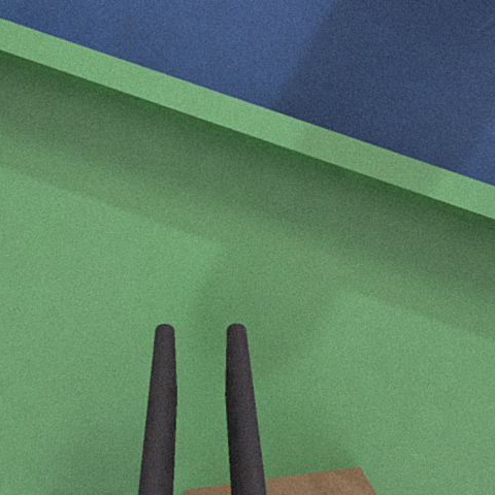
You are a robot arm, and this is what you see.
(1) How far in front of the tool tip does the point at (x=452, y=213) sit along the approach axis, ignoring sideways offset? I need it in centimetres. Digits only.
Solution: 4
(2) Relative to where the hand is now, is the point at (x=452, y=213) left or right?
Solution: right
(3) Which vertical way does the arm shift, in its camera's picture, to aim straight at the point at (x=452, y=213)?
Solution: up
